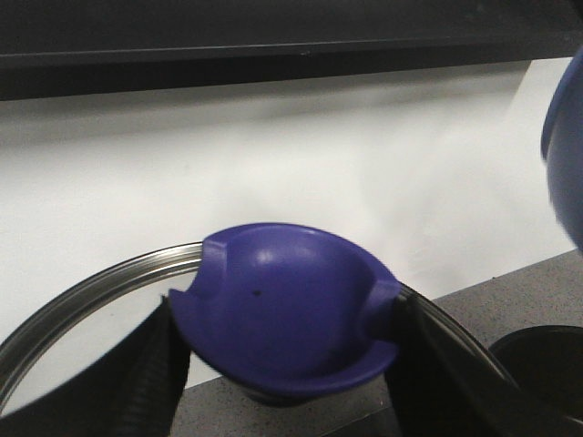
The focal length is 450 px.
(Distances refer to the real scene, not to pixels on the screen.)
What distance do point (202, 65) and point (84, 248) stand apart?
0.17 meters

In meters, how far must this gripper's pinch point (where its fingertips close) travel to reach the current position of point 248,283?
0.02

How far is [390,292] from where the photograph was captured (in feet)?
0.36

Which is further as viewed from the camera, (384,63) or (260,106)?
(260,106)

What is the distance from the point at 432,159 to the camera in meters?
0.47

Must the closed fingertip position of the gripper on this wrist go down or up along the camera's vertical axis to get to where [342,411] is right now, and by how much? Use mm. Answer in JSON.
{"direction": "down", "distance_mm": 163}

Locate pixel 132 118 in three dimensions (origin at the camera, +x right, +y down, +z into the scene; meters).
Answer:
(-0.110, -0.056, 0.311)

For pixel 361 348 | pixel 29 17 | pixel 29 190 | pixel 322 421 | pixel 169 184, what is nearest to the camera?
pixel 361 348

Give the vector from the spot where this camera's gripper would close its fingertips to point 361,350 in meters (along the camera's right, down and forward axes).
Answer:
(0.016, 0.002, -0.013)

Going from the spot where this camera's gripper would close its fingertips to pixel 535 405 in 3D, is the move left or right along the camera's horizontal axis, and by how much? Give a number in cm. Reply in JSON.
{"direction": "right", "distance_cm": 3.8}

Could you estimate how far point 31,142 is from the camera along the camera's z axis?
0.29m

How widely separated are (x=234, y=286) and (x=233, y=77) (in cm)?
18.0

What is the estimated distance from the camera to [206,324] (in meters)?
0.10

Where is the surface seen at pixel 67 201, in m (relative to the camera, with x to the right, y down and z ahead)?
(-0.154, 0.001, 0.311)

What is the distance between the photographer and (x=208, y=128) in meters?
0.34

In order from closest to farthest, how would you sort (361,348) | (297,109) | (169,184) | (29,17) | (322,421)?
(361,348)
(29,17)
(169,184)
(297,109)
(322,421)

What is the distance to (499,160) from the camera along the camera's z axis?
51.7cm

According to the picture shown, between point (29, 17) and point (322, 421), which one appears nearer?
point (29, 17)

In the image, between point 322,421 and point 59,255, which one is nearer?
point 59,255

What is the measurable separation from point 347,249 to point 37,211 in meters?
0.26

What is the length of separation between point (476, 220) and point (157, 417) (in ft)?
1.75

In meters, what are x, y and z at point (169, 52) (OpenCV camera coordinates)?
(-0.066, -0.080, 0.245)

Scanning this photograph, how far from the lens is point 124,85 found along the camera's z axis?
0.24 meters

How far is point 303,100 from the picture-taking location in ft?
1.21

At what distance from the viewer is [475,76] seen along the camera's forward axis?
0.45 m

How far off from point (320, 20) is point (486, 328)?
402mm

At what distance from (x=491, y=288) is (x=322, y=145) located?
338 millimetres
